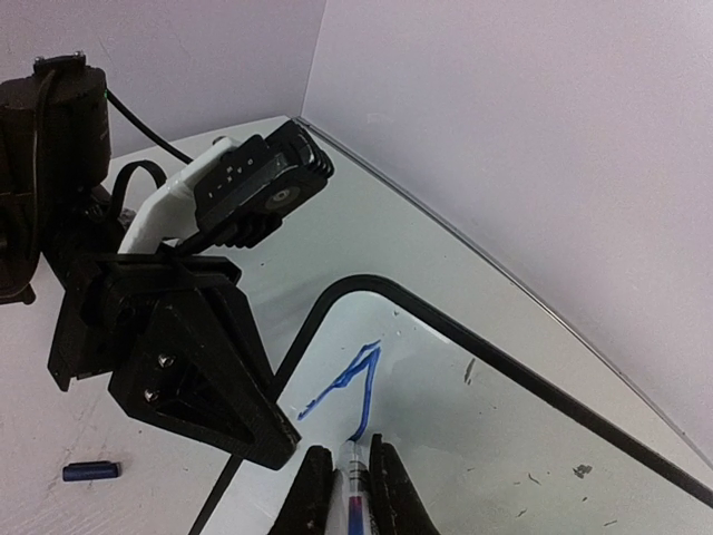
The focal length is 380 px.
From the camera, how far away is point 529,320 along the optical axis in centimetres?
42.5

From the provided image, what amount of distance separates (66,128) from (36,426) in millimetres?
230

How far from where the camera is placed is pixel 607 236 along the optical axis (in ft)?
1.29

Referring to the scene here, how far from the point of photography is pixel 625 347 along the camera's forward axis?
41.3 cm

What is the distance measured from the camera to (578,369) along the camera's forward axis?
15.36 inches

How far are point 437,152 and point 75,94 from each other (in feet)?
1.57

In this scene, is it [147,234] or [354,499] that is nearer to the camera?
[354,499]

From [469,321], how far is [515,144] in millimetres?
233

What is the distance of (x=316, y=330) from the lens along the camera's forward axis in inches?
5.41

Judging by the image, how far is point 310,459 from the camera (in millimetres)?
82

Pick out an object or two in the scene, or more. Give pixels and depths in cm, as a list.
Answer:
- white marker (354,495): 7.2 cm
- cap (90,472): 20.1 cm
- peak (374,354): 13.0 cm
- board (479,436): 12.0 cm

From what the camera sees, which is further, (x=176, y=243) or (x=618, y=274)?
(x=618, y=274)

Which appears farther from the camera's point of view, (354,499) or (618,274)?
(618,274)

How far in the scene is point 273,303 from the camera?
0.36 metres

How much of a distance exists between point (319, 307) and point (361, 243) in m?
0.32

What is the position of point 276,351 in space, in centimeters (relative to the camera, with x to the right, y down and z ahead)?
(-6.1, 7.1, 32.1)

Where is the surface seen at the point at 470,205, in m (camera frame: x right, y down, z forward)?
(0.174, -0.090, 0.522)

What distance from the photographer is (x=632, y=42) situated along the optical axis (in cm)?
28.2
